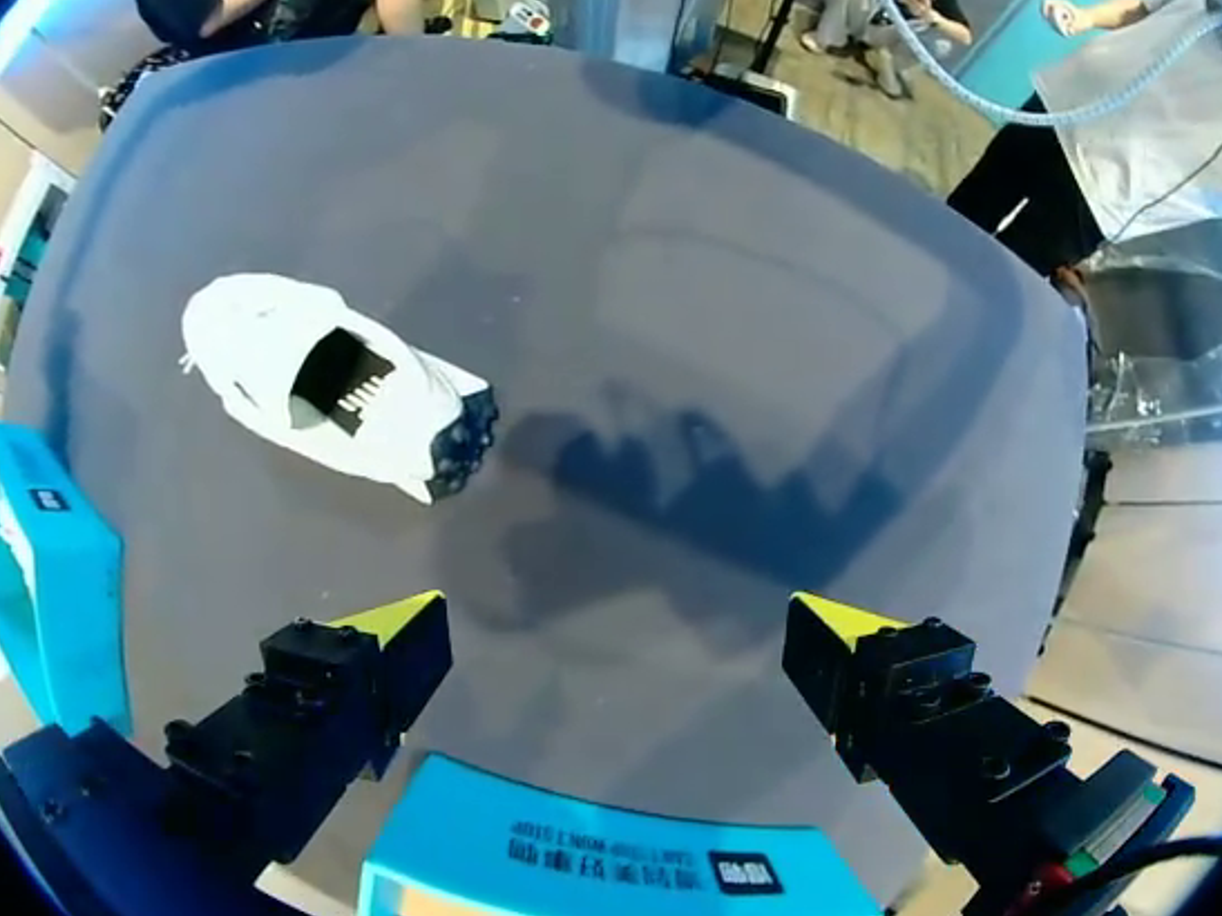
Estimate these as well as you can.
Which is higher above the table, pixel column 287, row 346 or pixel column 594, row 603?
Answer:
Pixel column 287, row 346.
